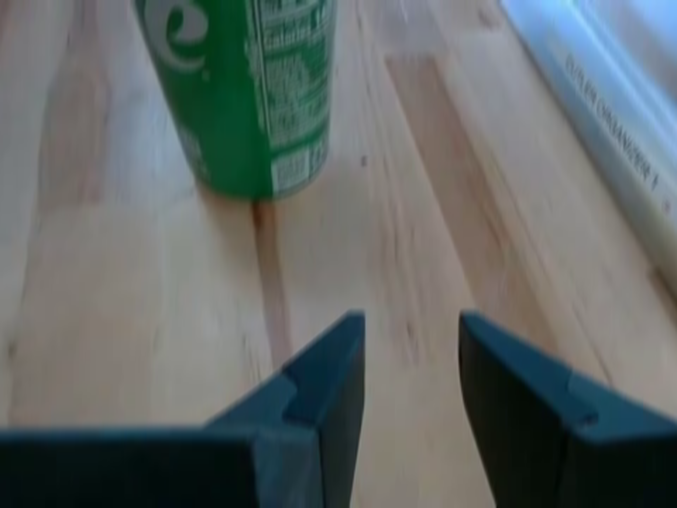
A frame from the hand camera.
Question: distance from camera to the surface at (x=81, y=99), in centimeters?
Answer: 24 centimeters, roughly.

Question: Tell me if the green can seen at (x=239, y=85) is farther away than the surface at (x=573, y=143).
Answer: No.

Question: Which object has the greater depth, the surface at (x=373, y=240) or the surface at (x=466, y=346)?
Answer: The more distant is the surface at (x=373, y=240).

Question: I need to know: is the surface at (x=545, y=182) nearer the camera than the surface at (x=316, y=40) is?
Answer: No.

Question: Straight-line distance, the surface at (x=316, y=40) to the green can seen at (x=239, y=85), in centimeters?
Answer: Roughly 3 centimeters.

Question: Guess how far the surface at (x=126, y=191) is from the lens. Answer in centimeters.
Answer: Its depth is about 21 centimeters.

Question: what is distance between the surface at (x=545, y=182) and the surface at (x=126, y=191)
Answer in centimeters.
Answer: I get 20 centimeters.

